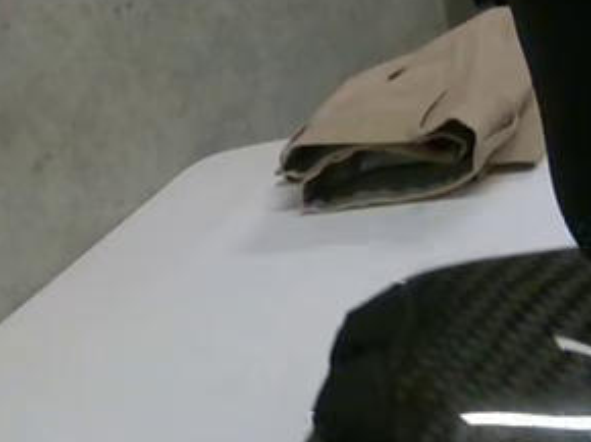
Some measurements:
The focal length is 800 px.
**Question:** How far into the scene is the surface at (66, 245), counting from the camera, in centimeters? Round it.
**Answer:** 83 centimeters

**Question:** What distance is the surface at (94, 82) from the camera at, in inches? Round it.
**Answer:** 35 inches

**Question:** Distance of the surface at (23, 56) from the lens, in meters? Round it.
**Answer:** 0.80 meters

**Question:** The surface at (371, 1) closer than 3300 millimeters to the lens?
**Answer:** yep

